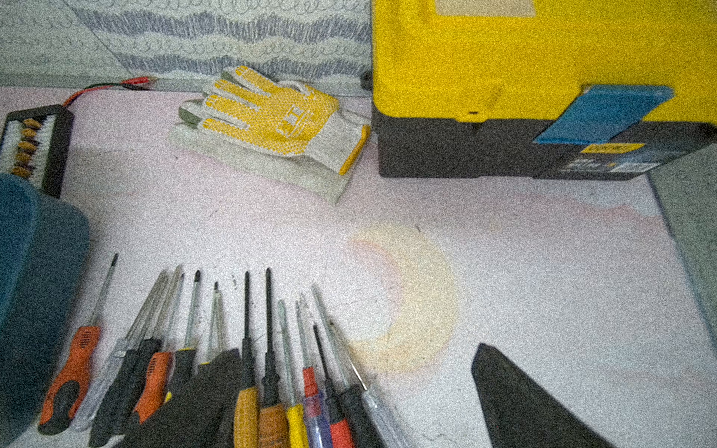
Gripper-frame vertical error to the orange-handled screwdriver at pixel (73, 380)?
Down 145mm.
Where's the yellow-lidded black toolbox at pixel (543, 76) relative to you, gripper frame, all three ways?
Right 131mm / up 93mm / forward 138mm.
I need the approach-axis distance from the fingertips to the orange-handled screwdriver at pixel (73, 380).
85mm.
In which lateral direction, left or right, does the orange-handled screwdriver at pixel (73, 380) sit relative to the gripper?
Left.
